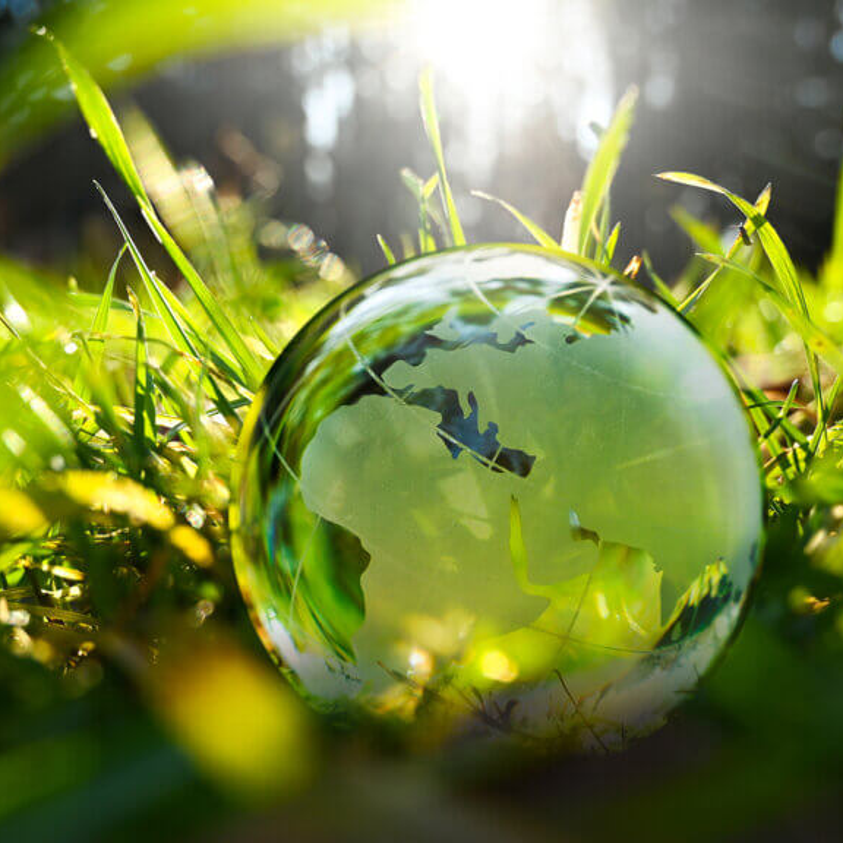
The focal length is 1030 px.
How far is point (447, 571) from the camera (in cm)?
9.7
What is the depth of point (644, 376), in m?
0.10
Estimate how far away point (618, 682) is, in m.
0.10
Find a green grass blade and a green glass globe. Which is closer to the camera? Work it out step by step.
Green grass blade: at (147, 205), depth ≈ 14.3 cm
Green glass globe: at (496, 502), depth ≈ 9.9 cm
Comparison: 9.9 < 14.3
Answer: green glass globe
